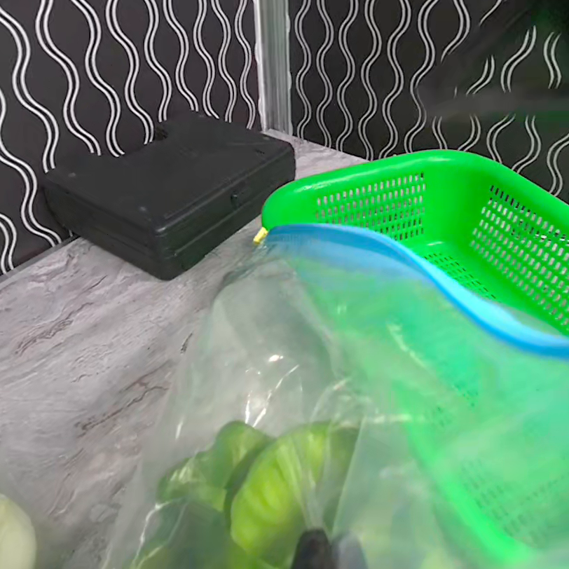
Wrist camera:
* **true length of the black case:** 10 inches
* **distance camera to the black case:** 18 inches
